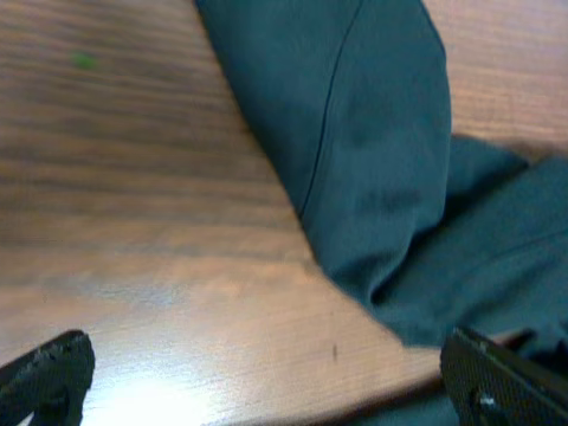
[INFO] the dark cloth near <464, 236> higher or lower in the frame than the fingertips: higher
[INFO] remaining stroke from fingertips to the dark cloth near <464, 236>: 13 centimeters
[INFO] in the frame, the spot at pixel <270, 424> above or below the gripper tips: below
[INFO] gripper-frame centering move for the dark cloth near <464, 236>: 12 centimeters right; 4 centimeters down
